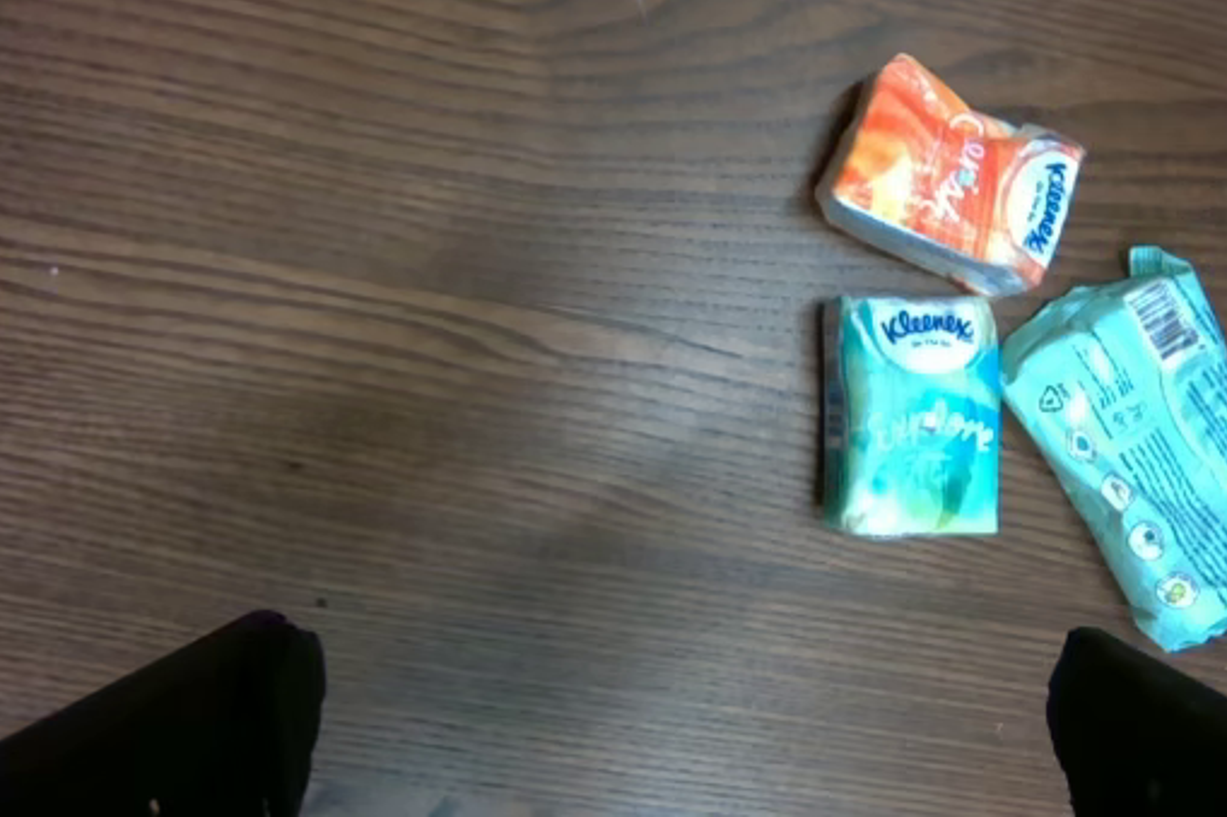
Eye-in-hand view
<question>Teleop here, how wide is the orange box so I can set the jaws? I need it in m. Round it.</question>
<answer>0.05</answer>
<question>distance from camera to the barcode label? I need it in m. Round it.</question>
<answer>0.25</answer>
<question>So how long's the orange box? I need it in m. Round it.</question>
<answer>0.08</answer>
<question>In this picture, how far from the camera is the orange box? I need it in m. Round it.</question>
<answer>0.24</answer>
